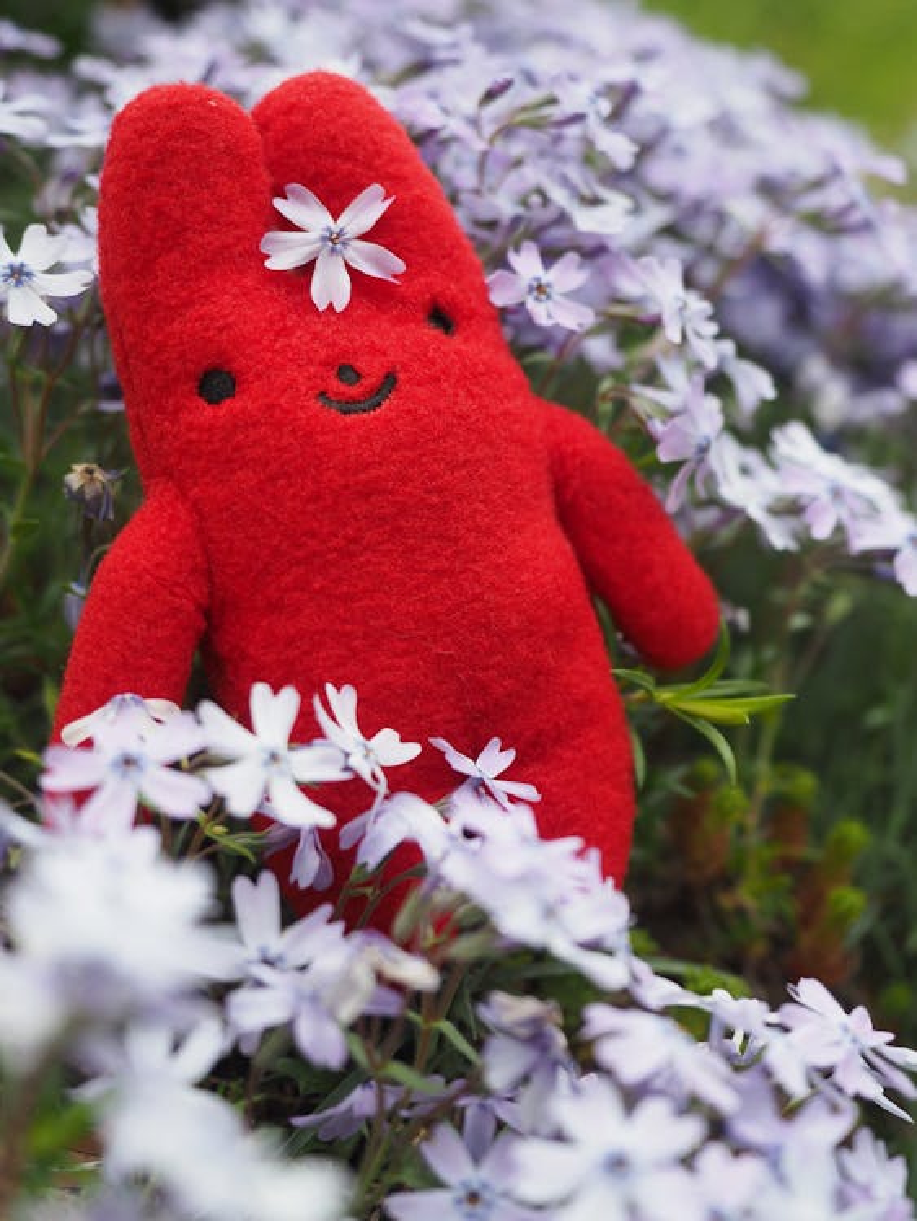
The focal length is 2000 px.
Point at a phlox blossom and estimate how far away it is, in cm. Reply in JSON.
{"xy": [129, 769], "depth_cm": 23.4}
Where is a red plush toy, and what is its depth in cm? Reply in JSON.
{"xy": [357, 464], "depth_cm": 26.9}
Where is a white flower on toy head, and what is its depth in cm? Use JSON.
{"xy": [331, 243], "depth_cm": 27.5}
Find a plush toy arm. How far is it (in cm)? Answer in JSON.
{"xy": [629, 546], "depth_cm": 29.5}
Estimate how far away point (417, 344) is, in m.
0.277
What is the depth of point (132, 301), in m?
0.273
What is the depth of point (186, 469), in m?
0.271
